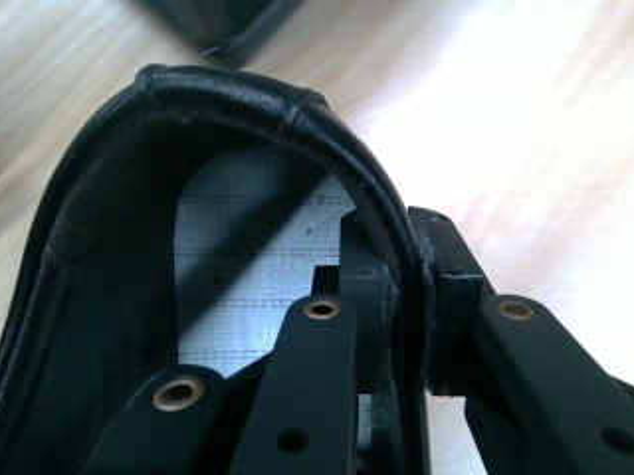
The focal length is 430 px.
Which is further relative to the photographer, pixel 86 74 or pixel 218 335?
pixel 86 74

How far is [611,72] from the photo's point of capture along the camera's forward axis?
0.175 m

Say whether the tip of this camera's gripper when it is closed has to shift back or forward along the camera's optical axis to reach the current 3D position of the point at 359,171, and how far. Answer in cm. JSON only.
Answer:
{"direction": "back", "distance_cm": 3.1}

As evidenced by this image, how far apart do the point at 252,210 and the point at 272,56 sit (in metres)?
0.072

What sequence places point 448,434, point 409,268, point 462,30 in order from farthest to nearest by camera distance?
point 462,30
point 448,434
point 409,268

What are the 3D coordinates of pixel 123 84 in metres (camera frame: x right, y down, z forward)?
(-0.084, -0.067, 0.193)

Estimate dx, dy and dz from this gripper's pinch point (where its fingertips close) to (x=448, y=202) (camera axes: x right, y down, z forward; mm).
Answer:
(36, -16, 62)

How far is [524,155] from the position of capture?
173mm

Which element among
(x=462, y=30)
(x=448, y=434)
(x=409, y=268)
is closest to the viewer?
(x=409, y=268)

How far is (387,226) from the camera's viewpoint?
82 millimetres

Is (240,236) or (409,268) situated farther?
(240,236)

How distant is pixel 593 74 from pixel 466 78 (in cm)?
5.5

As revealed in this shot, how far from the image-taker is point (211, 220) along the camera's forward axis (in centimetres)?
16.8

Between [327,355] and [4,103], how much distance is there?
8.04 inches

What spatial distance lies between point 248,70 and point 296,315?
0.474ft

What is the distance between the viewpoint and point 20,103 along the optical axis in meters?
0.196

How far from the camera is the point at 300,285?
0.553ft

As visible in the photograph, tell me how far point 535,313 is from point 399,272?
0.026 metres

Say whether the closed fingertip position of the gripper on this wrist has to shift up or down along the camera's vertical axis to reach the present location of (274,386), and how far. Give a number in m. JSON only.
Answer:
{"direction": "down", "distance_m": 0.018}

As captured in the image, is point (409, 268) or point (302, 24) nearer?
point (409, 268)

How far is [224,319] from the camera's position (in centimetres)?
17.1

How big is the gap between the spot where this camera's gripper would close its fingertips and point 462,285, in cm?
3.4

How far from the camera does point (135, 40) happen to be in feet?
0.642

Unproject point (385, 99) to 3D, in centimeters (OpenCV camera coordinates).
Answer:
(2.9, -5.9, 18.2)

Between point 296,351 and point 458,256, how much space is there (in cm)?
4.0

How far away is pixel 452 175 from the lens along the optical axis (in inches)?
6.86

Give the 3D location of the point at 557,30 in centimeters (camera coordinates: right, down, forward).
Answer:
(10.5, -9.1, 17.9)
